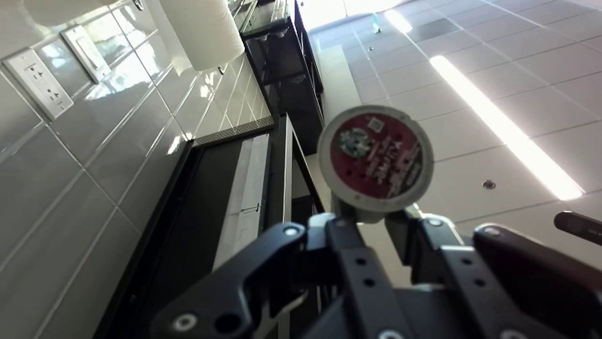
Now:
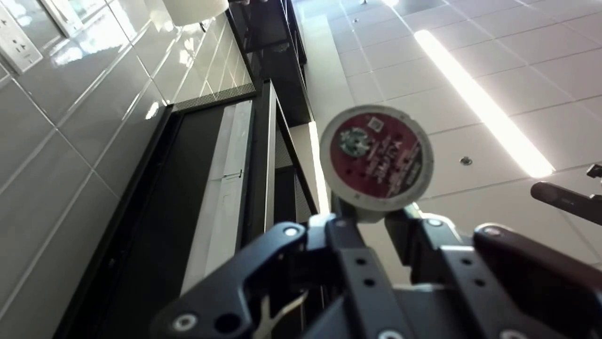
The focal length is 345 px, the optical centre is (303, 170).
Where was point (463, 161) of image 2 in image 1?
[485, 184]
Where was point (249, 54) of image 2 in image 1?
[267, 87]
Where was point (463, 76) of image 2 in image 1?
[481, 99]
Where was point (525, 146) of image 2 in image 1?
[550, 168]
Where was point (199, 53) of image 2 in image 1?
[219, 89]
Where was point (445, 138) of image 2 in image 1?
[466, 161]
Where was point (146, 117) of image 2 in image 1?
[168, 152]
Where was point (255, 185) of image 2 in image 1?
[272, 218]
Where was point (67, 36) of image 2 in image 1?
[96, 81]
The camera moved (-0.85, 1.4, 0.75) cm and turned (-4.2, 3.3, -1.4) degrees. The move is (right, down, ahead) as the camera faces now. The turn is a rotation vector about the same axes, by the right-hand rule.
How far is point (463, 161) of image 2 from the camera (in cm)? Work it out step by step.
Same point in image 1: (485, 184)
Lens distortion: small
Corrected for the turn = (485, 184) rotated by (4.2, -3.3, 1.4) degrees = (460, 163)
Parallax in x = 460 - 463 = -3 px, too small to triangulate
Estimated depth ≈ 196.9 cm
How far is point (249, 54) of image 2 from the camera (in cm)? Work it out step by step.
Same point in image 1: (267, 87)
Lens distortion: small
Corrected for the turn = (267, 87) rotated by (4.2, -3.3, 1.4) degrees = (248, 58)
Parallax in y = 58 - 54 = 4 px, too small to triangulate
Estimated depth ≈ 206.2 cm
